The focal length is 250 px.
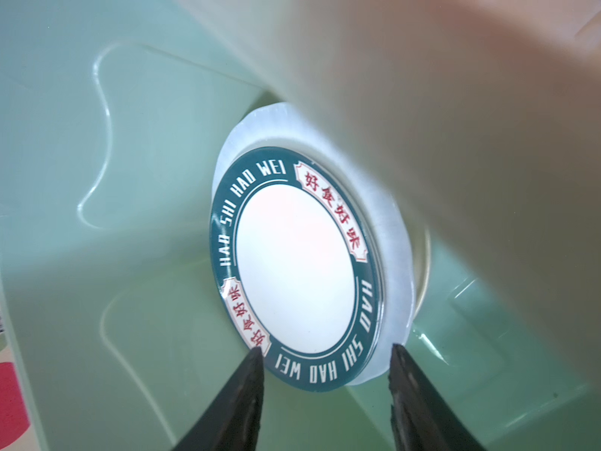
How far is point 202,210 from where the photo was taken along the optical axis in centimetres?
25.5

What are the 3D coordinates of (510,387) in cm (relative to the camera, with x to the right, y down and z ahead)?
(15.2, 10.9, 17.2)

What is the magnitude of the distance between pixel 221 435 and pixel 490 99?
215mm

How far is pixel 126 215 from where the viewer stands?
214 millimetres

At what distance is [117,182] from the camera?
198mm

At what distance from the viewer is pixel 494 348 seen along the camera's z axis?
17.4cm

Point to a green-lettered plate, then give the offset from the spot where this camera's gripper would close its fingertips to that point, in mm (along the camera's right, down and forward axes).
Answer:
(296, 265), offset (-11, -20, 95)

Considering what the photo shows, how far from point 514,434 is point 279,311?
192 mm

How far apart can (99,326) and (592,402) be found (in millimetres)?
335

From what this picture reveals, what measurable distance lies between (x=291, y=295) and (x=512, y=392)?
0.173 m

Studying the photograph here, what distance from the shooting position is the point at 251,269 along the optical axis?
8.80 inches

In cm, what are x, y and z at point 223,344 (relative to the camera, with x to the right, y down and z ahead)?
(-6.5, 9.5, 22.7)

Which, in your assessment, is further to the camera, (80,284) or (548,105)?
(80,284)

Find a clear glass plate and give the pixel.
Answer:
(399, 281)

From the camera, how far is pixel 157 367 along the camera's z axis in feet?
0.643

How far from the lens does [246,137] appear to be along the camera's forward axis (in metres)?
0.192

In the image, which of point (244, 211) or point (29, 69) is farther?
point (244, 211)

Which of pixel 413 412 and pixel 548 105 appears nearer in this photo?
pixel 413 412

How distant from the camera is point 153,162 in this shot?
8.06 inches
